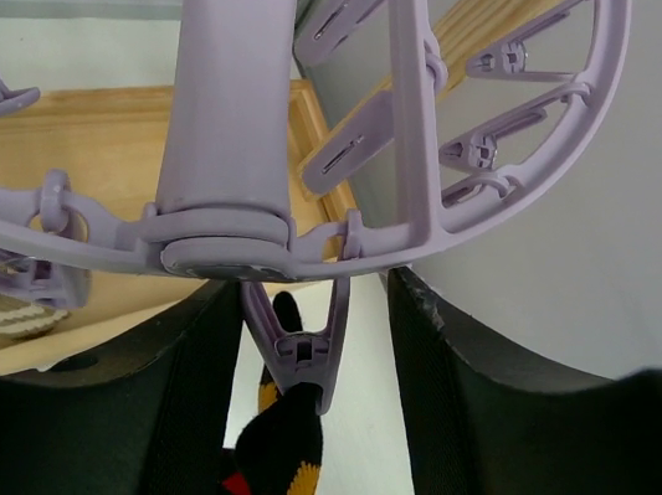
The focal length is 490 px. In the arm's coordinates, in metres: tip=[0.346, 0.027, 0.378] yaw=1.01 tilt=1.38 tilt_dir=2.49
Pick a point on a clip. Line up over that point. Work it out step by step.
Clip: pixel (299, 357)
Going straight down, the gripper lands at: (314, 267)
Gap right in the picture ≈ 0.000 m
Gap up in the picture ≈ -0.025 m
Picture right, in the arm's axes = (cos(yaw), sin(yaw)) = (cos(1.01), sin(1.01)) = (0.532, 0.847)
Picture up, in the arm's axes = (-sin(yaw), cos(yaw)) = (-0.847, 0.532)
Move = gap right · picture right + gap up · picture up = 0.000 · (0.532, 0.847) + (-0.025) · (-0.847, 0.532) = (0.021, -0.013) m
New position = tip + move = (0.346, 0.027) + (0.021, -0.013) = (0.367, 0.014) m
Distance to move = √(0.021² + (-0.013)²) = 0.025 m
Lined up before moving (within 0.02 m)? 0.025 ≥ 0.02, so no
